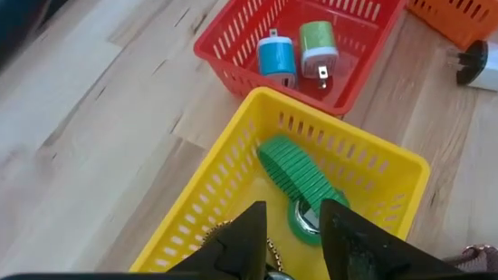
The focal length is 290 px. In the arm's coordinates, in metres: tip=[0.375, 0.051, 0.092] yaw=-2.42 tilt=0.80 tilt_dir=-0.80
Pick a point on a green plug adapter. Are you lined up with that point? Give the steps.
Green plug adapter: at (319, 42)
Going straight down, the gripper lands at: (292, 254)
Gap right in the image ≈ 0.025 m
Gap up in the image ≈ 0.151 m
Image right, in the arm's axes = (cos(yaw), sin(yaw)) = (cos(-2.42), sin(-2.42)) = (-0.751, -0.661)
Image up, in the arm's axes = (-sin(yaw), cos(yaw)) = (0.661, -0.751)
Move = gap right × image right + gap up × image up = 0.025 × (-0.751, -0.661) + 0.151 × (0.661, -0.751) = (0.081, -0.130) m
Target = tip + move = (0.375, 0.051) + (0.081, -0.130) = (0.456, -0.079) m
Length of the move = √(0.081² + (-0.130)²) = 0.153 m
Lined up (within 0.02 m)? 0.153 ≥ 0.02, so no
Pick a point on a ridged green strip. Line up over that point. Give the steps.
Ridged green strip: at (296, 169)
Going straight down, the gripper lands at: (292, 254)
Gap right in the image ≈ 0.004 m
Gap up in the image ≈ 0.043 m
Image right, in the arm's axes = (cos(yaw), sin(yaw)) = (cos(-2.42), sin(-2.42)) = (-0.751, -0.661)
Image up, in the arm's axes = (-sin(yaw), cos(yaw)) = (0.661, -0.751)
Move = gap right × image right + gap up × image up = 0.004 × (-0.751, -0.661) + 0.043 × (0.661, -0.751) = (0.025, -0.035) m
Target = tip + move = (0.375, 0.051) + (0.025, -0.035) = (0.400, 0.016) m
Length of the move = √(0.025² + (-0.035)²) = 0.043 m
Lined up before the move (within 0.02 m)? 0.043 ≥ 0.02, so no
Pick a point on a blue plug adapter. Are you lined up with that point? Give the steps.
Blue plug adapter: at (276, 56)
Going straight down, the gripper lands at: (292, 254)
Gap right in the image ≈ -0.007 m
Gap up in the image ≈ 0.138 m
Image right, in the arm's axes = (cos(yaw), sin(yaw)) = (cos(-2.42), sin(-2.42)) = (-0.751, -0.661)
Image up, in the arm's axes = (-sin(yaw), cos(yaw)) = (0.661, -0.751)
Move = gap right × image right + gap up × image up = -0.007 × (-0.751, -0.661) + 0.138 × (0.661, -0.751) = (0.096, -0.099) m
Target = tip + move = (0.375, 0.051) + (0.096, -0.099) = (0.471, -0.048) m
Length of the move = √(0.096² + (-0.099)²) = 0.138 m
Lined up (within 0.02 m)? 0.138 ≥ 0.02, so no
